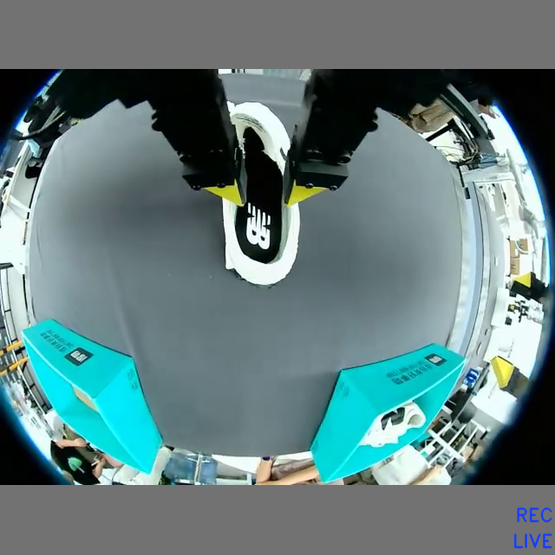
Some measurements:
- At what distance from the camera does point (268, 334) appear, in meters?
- Maybe 0.275 meters.
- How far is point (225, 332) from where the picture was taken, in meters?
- Around 0.268 meters.
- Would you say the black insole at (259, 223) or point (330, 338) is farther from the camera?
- Point (330, 338) is further.
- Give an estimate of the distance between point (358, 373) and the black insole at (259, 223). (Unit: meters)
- It's about 0.317 meters.
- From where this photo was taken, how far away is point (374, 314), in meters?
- Roughly 0.291 meters.
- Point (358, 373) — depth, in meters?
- 0.272 meters or so.
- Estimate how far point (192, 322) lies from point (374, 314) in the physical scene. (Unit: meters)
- About 0.321 meters.
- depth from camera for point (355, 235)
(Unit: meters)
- It's roughly 0.277 meters from the lens.
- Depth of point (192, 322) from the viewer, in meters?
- Somewhere near 0.263 meters.
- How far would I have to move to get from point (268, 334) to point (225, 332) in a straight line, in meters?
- Looks like 0.069 meters.
